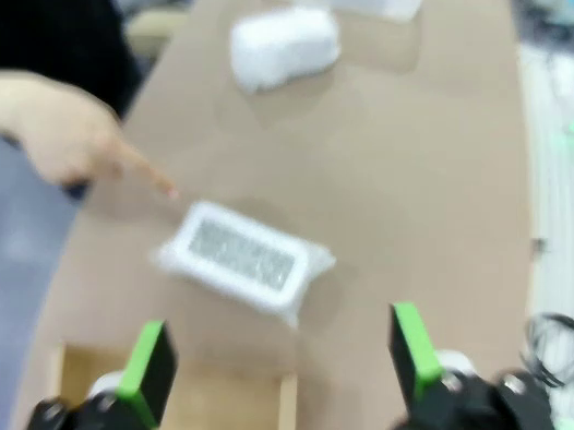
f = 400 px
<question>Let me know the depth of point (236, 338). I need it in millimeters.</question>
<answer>Roughly 429 mm from the viewpoint.</answer>
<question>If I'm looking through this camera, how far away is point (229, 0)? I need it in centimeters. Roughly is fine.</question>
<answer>Close to 64 cm.</answer>
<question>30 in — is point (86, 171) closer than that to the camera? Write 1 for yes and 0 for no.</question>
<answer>1</answer>
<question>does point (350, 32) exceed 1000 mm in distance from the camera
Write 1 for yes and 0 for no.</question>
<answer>0</answer>
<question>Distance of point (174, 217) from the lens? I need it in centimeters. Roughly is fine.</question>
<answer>48 cm or so.</answer>
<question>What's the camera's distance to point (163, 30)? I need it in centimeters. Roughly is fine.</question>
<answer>Roughly 151 cm from the viewpoint.</answer>
